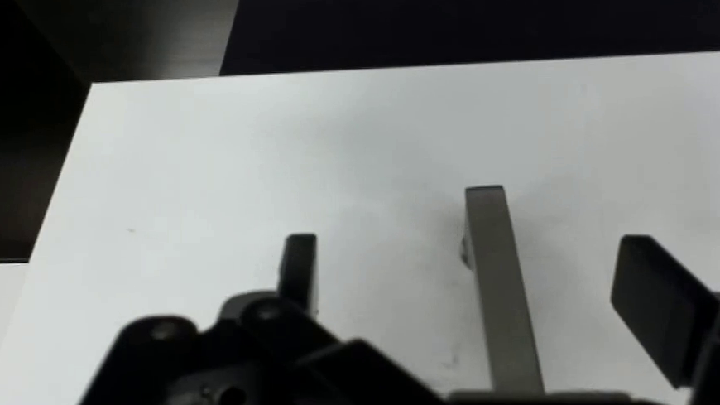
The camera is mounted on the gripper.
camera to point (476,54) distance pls The distance from the camera to point (476,54) is 14.5 inches.
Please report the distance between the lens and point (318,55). The z-distance from the camera to point (318,55) is 15.0 inches.
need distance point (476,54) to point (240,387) Going straight from point (476,54) to point (240,387) covers 11.7 inches.
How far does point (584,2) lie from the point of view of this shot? Measured from the camera, point (584,2) is 14.9 inches away.
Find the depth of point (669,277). In this image, the depth of point (669,277) is roughly 5.4 inches.
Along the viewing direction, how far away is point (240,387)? Relative to the camera, point (240,387) sits at a depth of 4.5 inches.
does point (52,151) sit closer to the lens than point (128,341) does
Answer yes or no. No
